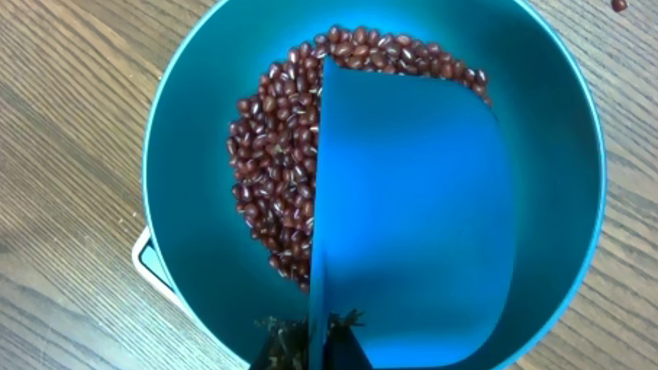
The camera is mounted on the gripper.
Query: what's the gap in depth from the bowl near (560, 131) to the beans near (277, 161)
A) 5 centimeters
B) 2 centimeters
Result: A
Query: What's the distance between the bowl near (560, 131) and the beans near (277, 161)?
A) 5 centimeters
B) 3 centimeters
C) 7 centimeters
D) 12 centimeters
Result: D
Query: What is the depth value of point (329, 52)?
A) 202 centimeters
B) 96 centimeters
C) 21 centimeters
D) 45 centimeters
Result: C
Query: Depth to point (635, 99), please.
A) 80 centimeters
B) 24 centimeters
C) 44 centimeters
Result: B
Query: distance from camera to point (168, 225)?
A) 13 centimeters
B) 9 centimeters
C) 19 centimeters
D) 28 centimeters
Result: C
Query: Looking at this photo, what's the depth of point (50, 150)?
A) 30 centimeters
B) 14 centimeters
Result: A
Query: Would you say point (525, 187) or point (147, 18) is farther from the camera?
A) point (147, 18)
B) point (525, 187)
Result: A
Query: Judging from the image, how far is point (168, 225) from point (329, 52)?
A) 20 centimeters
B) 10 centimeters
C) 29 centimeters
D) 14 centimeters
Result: B
